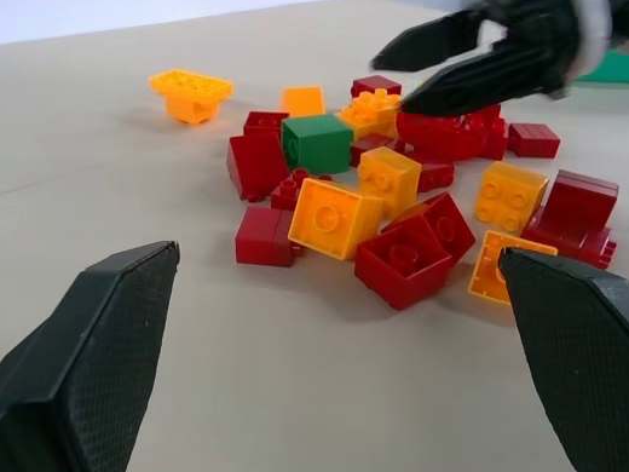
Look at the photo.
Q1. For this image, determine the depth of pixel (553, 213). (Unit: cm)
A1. 26.1 centimetres

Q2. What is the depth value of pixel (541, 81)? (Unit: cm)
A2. 24.4 centimetres

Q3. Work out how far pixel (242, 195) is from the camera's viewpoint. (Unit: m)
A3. 0.287 metres

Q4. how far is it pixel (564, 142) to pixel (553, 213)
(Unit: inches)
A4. 6.6 inches

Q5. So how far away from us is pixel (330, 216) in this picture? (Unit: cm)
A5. 22.1 centimetres

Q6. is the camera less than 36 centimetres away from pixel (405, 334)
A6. yes

